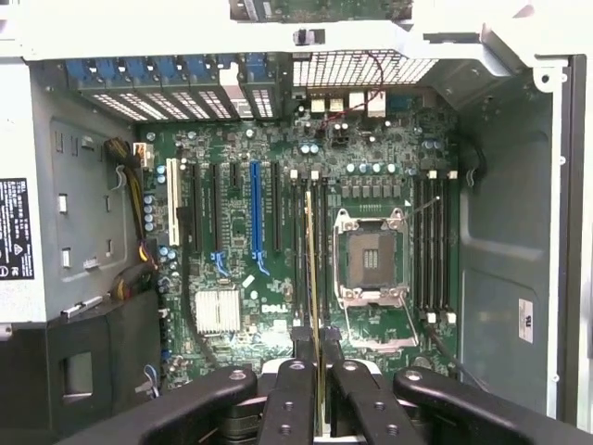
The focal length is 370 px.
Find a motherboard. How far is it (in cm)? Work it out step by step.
Position in the image: (373, 183)
Opposite edges: (158, 249), (457, 234)
Apparent size = √((457 - 158)² + (249 - 234)²) = 299 px
Actual size ≈ 30.7 cm
Depth = focal length · actual size / apparent size = 370 · 30.7 / 299 = 38.0 cm
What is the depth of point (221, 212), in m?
0.374
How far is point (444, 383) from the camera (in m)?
0.097
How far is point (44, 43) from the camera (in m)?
0.216
